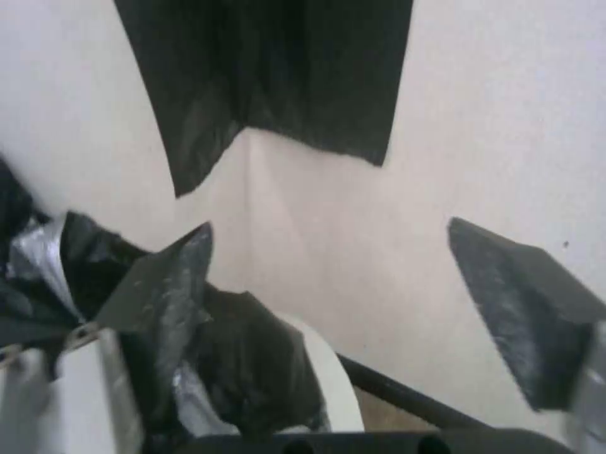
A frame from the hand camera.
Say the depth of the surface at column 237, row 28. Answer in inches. about 11.9 in
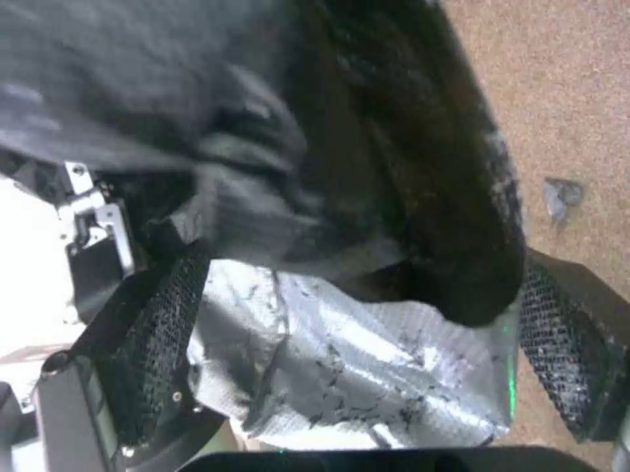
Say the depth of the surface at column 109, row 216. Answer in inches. about 6.6 in
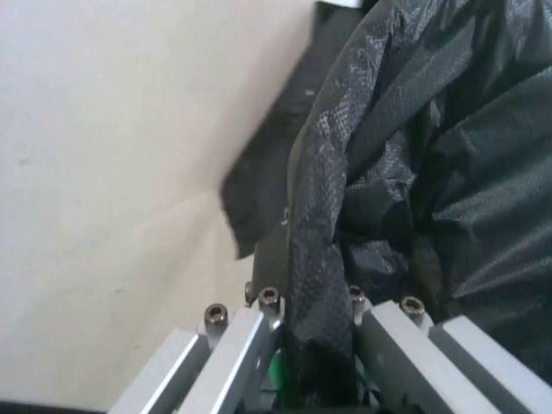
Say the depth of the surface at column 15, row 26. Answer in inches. about 9.9 in
